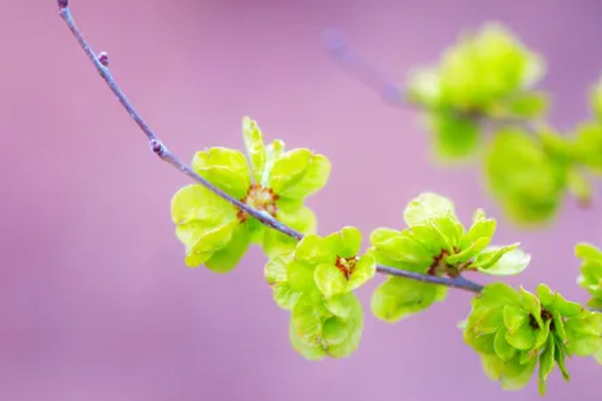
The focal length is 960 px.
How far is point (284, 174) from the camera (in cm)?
14.7
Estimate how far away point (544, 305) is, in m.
0.142
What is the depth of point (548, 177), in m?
0.217
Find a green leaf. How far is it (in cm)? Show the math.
Position in the image: (404, 299)
Edges: (370, 305), (446, 289)
Size in pixels = sqrt((446 - 370)^2 + (305 - 289)^2) = 78 px
Physical size ≈ 1.2 cm
Depth = focal length * physical size / size in pixels = 960 * 1.2 / 78 = 14.8 cm
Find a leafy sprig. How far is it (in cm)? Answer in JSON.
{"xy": [556, 155], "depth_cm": 22.1}
